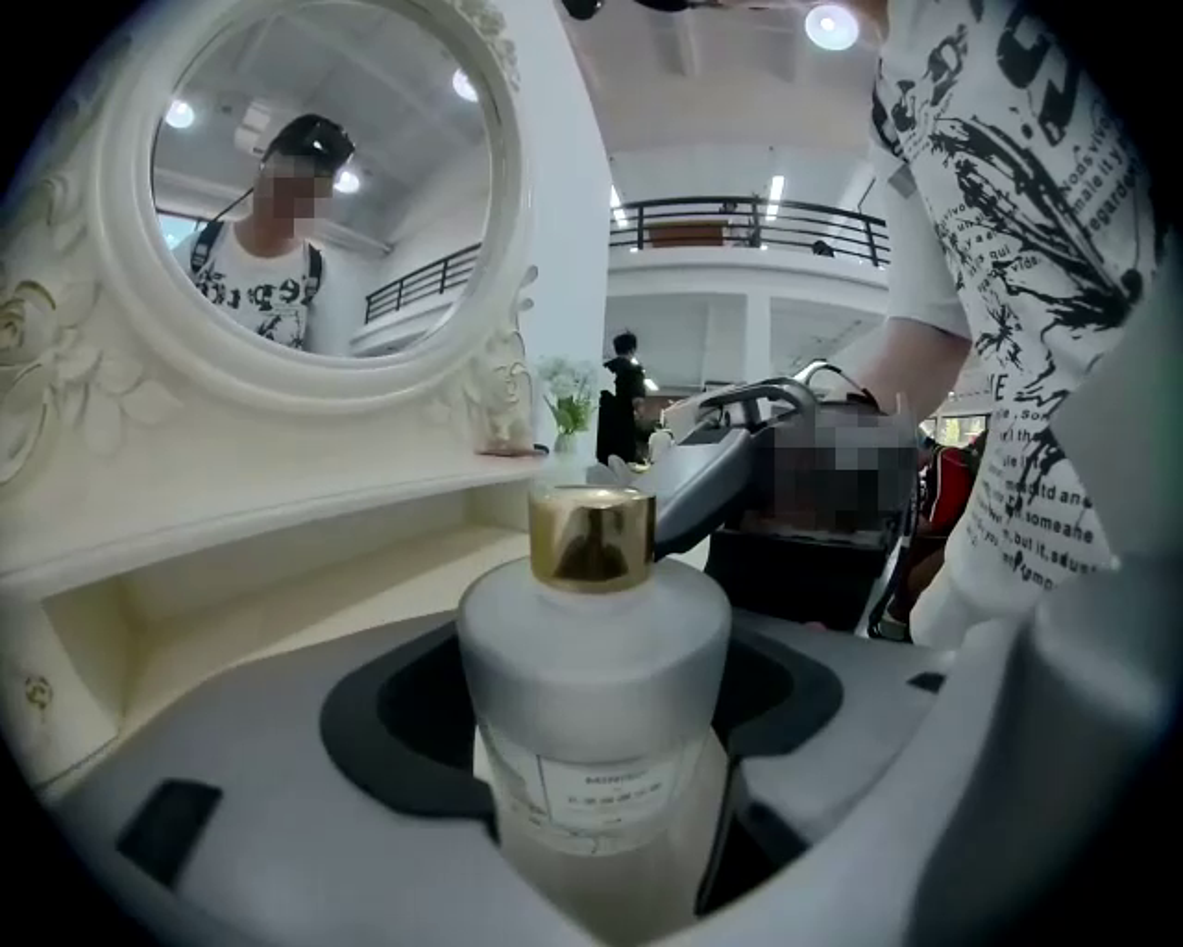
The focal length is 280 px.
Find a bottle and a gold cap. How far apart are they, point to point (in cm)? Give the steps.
Bottle: pixel (594, 650), depth ≈ 6.7 cm
Gold cap: pixel (588, 533), depth ≈ 7.8 cm
Difference in the image plane ≈ 3.0 cm
Depth difference = 7.8 - 6.7 = 1.1 cm
Distance = √(difference in the image plane² + depth difference²) = √(3.0² + 1.1²) = 3.2 cm
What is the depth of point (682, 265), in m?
2.308
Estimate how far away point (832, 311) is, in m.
2.081
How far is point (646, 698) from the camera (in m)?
0.062
